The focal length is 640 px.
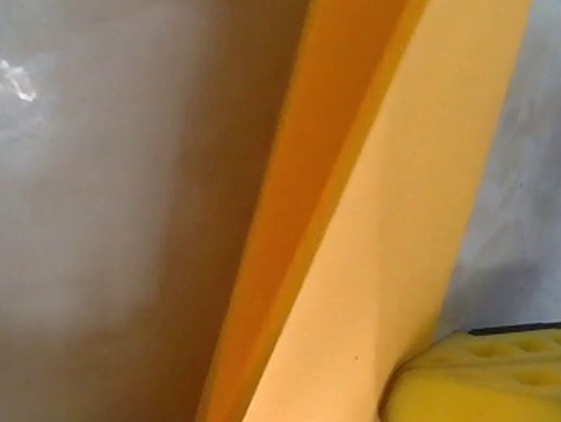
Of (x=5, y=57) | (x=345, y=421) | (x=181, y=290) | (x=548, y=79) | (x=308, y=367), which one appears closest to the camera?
(x=5, y=57)

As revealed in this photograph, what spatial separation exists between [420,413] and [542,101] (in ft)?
0.282

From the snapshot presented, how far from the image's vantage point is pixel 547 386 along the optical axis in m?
0.134

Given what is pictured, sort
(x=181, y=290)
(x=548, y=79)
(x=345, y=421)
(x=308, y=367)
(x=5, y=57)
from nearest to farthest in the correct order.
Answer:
(x=5, y=57), (x=181, y=290), (x=308, y=367), (x=345, y=421), (x=548, y=79)

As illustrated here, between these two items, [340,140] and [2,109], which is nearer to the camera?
[2,109]

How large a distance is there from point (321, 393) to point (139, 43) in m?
0.076

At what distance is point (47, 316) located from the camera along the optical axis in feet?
0.238

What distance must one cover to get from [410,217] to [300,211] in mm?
41

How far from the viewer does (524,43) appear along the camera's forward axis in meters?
0.153

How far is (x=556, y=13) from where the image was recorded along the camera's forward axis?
0.535 feet

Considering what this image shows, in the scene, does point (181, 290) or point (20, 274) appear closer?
point (20, 274)

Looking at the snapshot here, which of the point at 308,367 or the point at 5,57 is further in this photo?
the point at 308,367

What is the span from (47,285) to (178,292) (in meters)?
0.021

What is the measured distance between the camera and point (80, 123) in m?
0.069

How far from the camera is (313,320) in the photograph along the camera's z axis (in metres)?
0.108

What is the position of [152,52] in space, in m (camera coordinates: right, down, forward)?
(-0.015, -0.018, 0.073)

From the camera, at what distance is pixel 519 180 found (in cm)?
17.8

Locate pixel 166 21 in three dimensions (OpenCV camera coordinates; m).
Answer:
(-0.013, -0.022, 0.074)

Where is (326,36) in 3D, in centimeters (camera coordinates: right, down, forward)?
(0.6, -2.3, 8.9)

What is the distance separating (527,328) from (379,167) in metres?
0.097

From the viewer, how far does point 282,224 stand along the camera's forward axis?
91 millimetres

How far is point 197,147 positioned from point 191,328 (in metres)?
0.027

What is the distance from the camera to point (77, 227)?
0.237ft
